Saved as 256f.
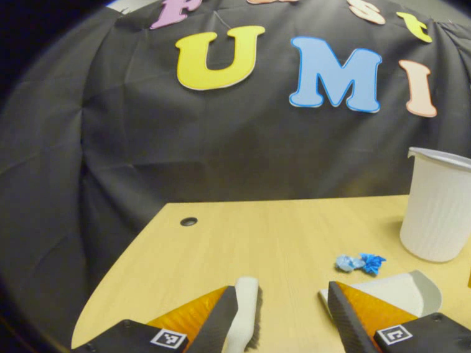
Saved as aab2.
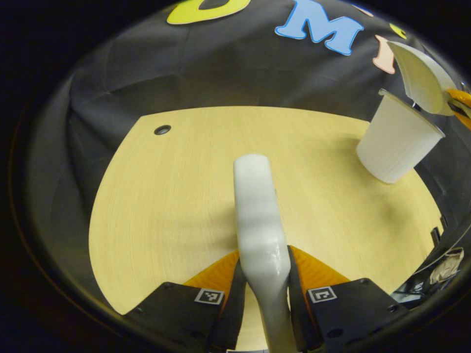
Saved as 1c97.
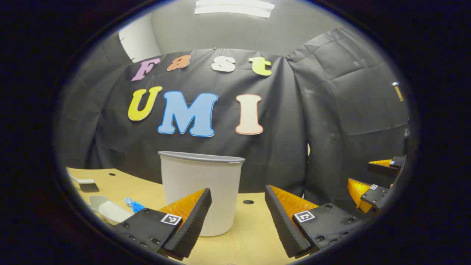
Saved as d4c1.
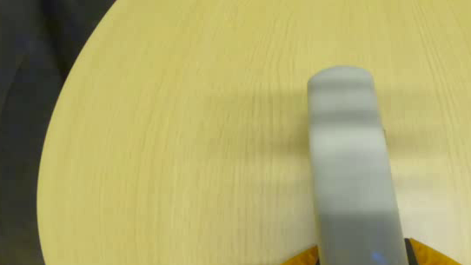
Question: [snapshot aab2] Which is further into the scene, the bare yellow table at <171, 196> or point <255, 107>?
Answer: Point <255, 107> is farther.

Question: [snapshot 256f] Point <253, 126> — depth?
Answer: 72.4cm from the camera.

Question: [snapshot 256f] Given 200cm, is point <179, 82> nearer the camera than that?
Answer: Yes.

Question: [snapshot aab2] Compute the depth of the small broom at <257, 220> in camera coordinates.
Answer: 11.3cm, roughly.

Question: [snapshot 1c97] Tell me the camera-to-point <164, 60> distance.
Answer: It's roughly 86.9cm from the lens.

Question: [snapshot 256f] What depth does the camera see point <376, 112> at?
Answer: The camera is 61.6cm from point <376, 112>.

